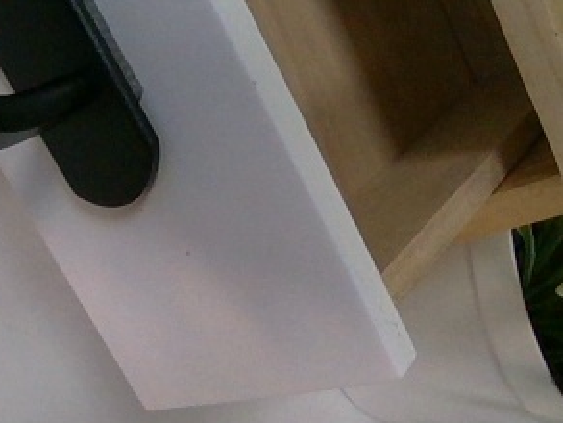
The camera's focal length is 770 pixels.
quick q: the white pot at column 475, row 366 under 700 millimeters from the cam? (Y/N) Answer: Y
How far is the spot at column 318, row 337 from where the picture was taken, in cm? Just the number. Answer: 15.1
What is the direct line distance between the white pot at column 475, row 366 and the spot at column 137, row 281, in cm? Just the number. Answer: 23.7
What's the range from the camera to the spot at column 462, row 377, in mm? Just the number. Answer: 375
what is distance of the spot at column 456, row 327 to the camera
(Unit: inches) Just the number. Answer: 14.3
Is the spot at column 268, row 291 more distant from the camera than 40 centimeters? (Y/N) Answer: N
